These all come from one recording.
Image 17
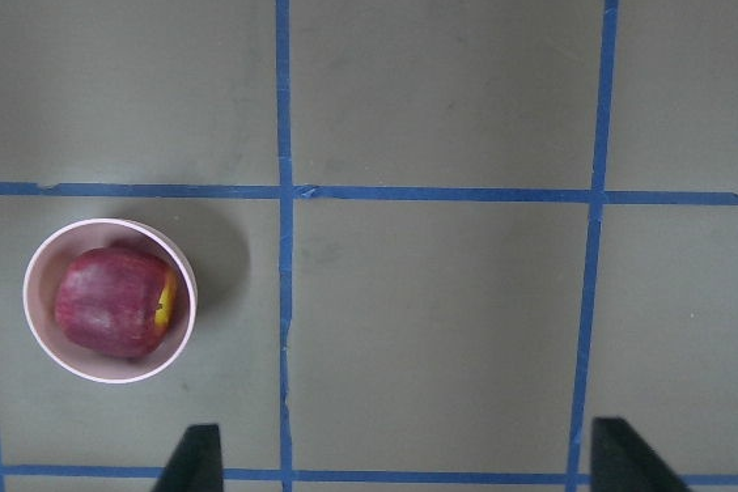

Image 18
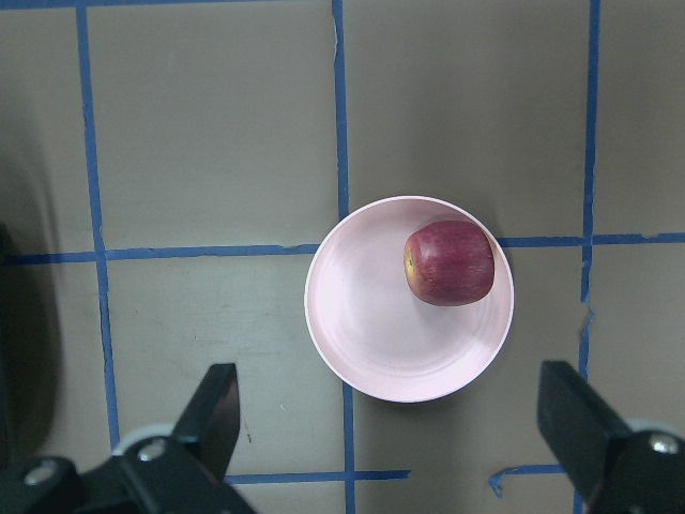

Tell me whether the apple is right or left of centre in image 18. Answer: Right
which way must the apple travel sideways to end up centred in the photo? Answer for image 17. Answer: Right
